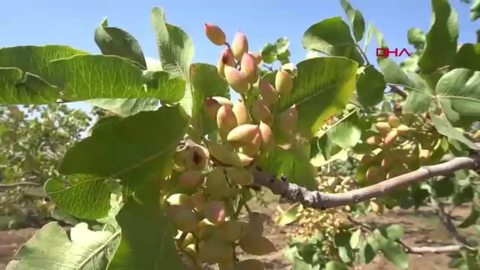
The large green leaf @ (118, 158) or the twig @ (406, 245): which one is nearer the camera?
The large green leaf.

The point at (462, 78) or the point at (323, 69): which one is nearer the camera?
The point at (323, 69).

the depth at the pistachio cluster @ (324, 217)? No need to be exact. Spell it out.
Forty-five inches.

Camera-to-point at (128, 93) range? No need to be exact. Spell it out.
Twenty inches.

i need the depth for the unripe pistachio @ (225, 121)
No need to be exact. Spell it out.
Twenty-one inches.

the point at (168, 138) further than 50 inches from cam
Nope.

how far between the point at (462, 78) and the pistachio cluster @ (324, 217)
No need to be exact. Spell it out.
Nineteen inches.

